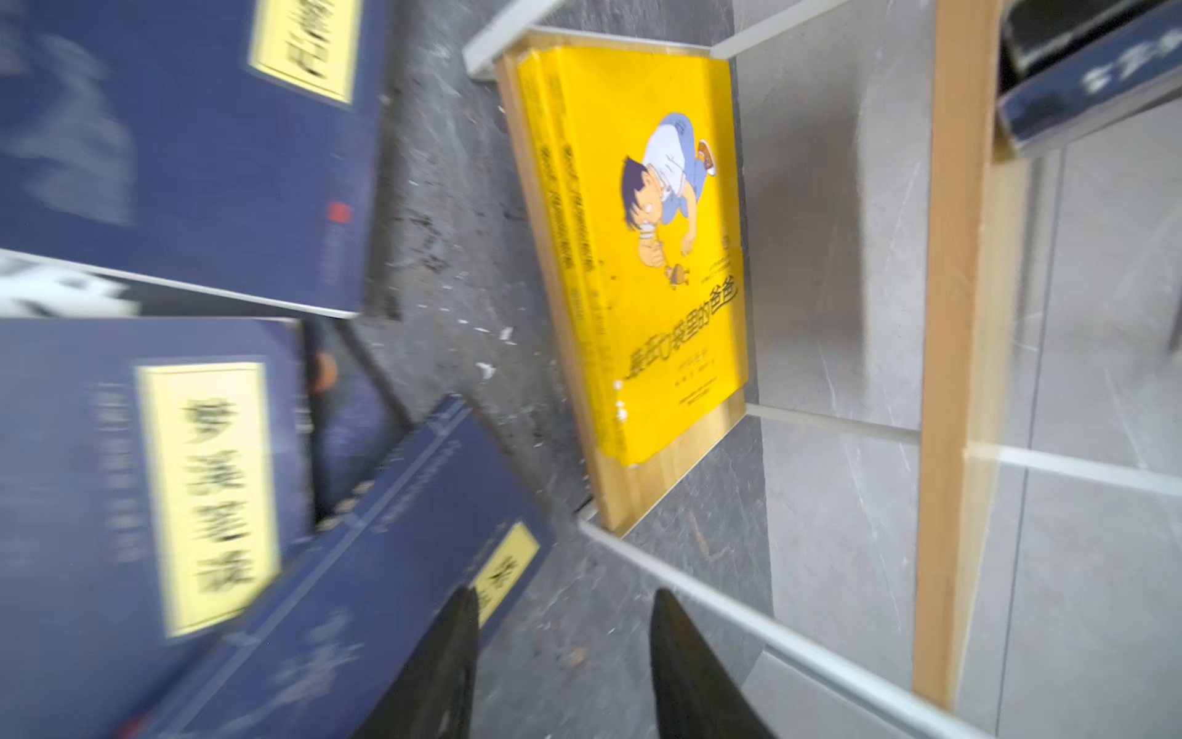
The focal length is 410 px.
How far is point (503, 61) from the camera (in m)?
0.205
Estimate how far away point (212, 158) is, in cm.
14.3
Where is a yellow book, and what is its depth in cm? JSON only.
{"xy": [646, 129], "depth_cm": 23.3}
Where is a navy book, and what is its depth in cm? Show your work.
Pixel: (157, 506)
Edge pixels: (155, 318), (155, 702)
Size in the image = 702 − 318 = 384 px
True size ≈ 12.7 cm
Distance from the camera = focal length × true size / size in the image = 410 × 12.7 / 384 = 13.6 cm
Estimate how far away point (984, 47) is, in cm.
9.6
